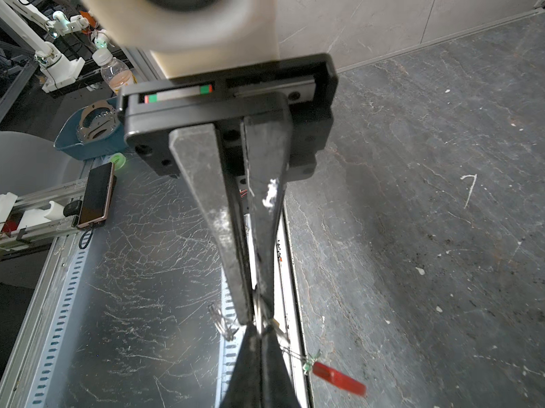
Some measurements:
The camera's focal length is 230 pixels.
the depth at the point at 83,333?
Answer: about 42.6 centimeters
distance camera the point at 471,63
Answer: about 52.8 centimeters
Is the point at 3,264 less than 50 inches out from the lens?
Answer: yes
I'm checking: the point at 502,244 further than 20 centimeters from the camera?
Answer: yes
